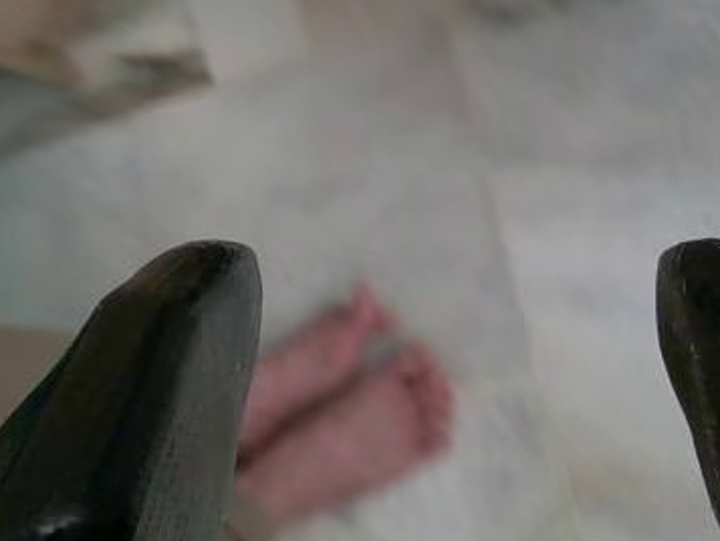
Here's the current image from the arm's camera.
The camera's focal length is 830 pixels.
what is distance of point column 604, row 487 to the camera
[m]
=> 0.643
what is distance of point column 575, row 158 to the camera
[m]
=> 0.669
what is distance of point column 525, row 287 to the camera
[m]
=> 0.676
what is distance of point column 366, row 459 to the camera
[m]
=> 0.681
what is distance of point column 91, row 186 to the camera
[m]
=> 0.842
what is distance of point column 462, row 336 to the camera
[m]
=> 0.690
